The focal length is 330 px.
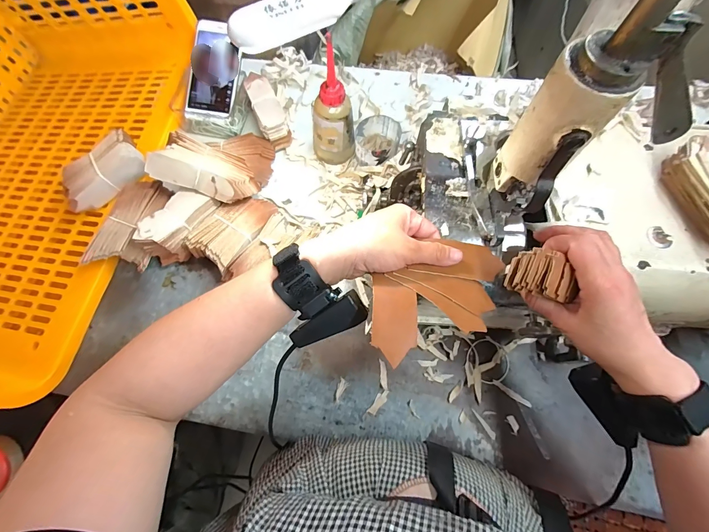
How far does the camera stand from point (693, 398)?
244 millimetres

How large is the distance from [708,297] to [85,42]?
1.02 metres

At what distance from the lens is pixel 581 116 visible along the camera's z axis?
0.20 metres

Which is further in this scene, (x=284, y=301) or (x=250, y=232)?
(x=250, y=232)

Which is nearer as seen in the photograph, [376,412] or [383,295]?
[383,295]

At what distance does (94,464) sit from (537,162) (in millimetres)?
357

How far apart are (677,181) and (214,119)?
1.956 ft

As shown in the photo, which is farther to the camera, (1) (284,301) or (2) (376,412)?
(2) (376,412)

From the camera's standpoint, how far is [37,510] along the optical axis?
6.82 inches

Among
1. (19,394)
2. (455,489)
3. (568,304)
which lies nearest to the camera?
(455,489)

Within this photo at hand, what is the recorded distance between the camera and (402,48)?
113.6 centimetres

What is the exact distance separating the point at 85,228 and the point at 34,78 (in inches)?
16.63

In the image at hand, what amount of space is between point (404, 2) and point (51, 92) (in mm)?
854

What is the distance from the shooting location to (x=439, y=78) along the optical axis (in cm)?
59.5

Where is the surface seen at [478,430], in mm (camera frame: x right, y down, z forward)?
(153, 203, 403)

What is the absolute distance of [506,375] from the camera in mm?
424

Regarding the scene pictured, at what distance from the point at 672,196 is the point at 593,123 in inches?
9.37

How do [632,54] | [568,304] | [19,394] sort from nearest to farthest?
1. [632,54]
2. [568,304]
3. [19,394]

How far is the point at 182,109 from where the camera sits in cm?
52.0

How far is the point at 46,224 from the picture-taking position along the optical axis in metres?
0.49

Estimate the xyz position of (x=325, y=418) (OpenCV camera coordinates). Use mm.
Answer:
(-36, 190, 405)

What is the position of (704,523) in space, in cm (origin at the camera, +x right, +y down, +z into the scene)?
(24.4, 18.0, 23.0)

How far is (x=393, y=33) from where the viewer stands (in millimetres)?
1087
